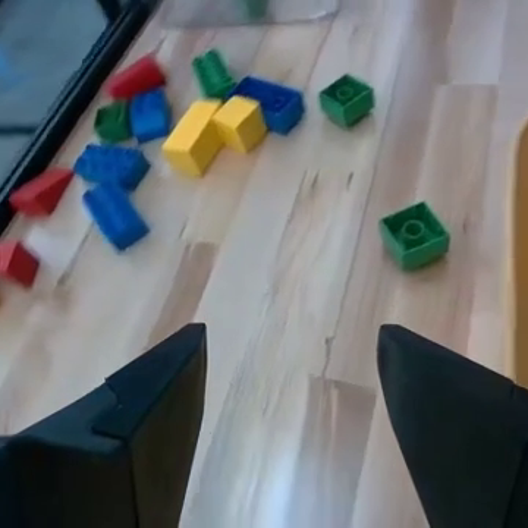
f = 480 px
**Question:** To end up at the green block at (414,233), should the blue block at (280,100) be nudged left or right?
**Answer:** Right.

**Question:** Which way do we move the red wedge-like block at (35,198) to line it up with the gripper, right or left in the photo?
**Answer:** Right.

**Question:** On the screen, to get to the red wedge-like block at (35,198), which vertical direction does the blue block at (280,100) need to take?
**Answer:** Down.

**Question:** Moving the green block at (414,233) toward the blue block at (280,100): up or down, as seen in the picture?
**Answer:** Up.

